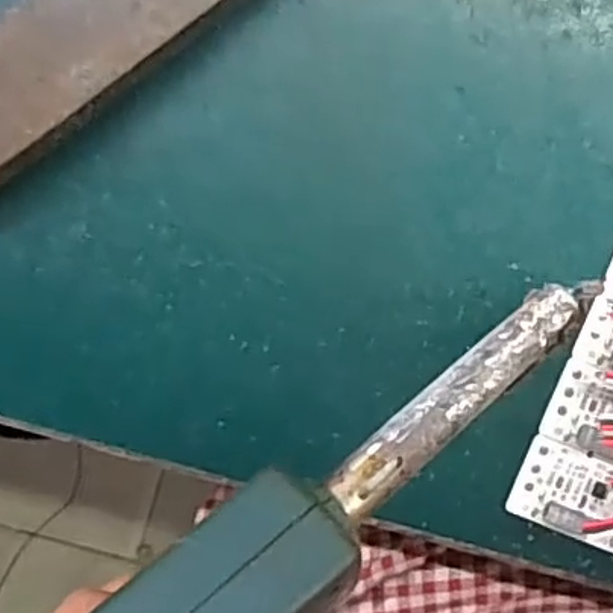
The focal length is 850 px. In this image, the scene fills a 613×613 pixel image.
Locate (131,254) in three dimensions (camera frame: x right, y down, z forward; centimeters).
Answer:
(-5.0, -1.6, 26.3)

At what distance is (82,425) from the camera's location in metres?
0.274

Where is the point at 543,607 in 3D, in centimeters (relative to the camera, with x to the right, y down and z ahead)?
(9.6, 12.1, 34.0)

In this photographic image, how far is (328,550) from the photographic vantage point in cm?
16.8

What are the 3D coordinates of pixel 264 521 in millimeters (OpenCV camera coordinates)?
(-7, 41, 170)

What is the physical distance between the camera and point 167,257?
262 millimetres

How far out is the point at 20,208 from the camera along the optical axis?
0.862 ft

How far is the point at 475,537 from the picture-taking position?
265 millimetres

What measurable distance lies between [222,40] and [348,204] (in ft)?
0.197

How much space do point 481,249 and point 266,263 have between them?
0.213 feet

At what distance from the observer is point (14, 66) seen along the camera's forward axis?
0.798ft

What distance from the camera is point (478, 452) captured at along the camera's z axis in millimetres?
258

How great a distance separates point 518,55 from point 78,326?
0.504ft

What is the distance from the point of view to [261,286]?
0.261m

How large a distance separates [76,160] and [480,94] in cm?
12.1

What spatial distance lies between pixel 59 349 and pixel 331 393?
0.082m

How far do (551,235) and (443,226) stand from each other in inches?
1.29

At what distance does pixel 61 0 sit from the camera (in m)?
0.240
